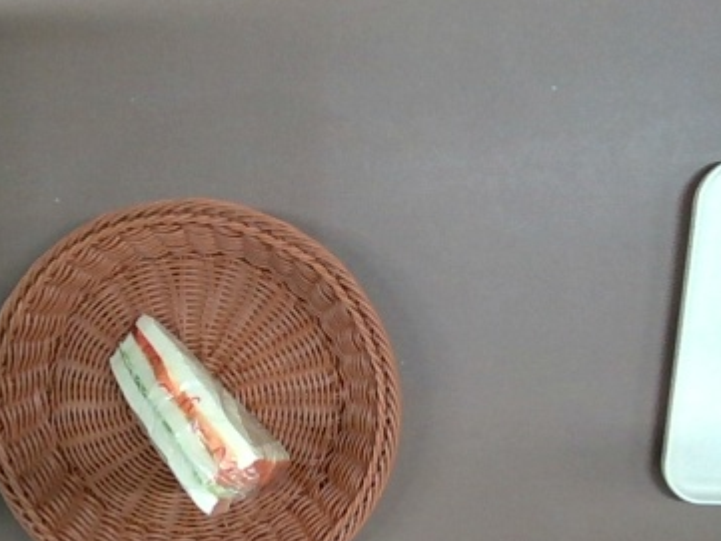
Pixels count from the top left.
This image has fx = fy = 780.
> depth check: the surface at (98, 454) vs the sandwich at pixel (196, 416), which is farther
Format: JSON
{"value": "surface at (98, 454)"}
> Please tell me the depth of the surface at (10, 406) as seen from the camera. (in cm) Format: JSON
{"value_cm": 52}
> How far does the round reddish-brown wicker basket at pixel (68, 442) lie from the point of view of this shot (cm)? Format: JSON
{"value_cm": 55}
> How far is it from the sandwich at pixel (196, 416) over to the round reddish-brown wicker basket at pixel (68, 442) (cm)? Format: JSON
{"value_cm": 14}
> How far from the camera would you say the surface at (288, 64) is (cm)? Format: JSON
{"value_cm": 57}
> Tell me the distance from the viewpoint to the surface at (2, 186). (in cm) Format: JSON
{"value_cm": 55}
